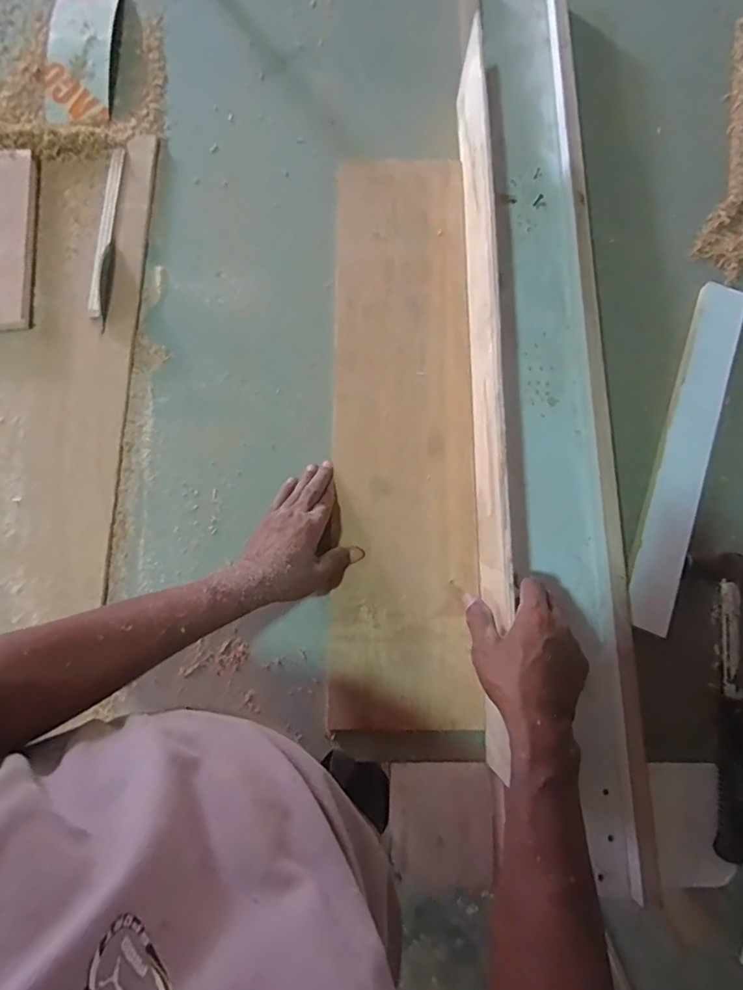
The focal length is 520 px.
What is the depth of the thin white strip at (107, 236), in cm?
66.9
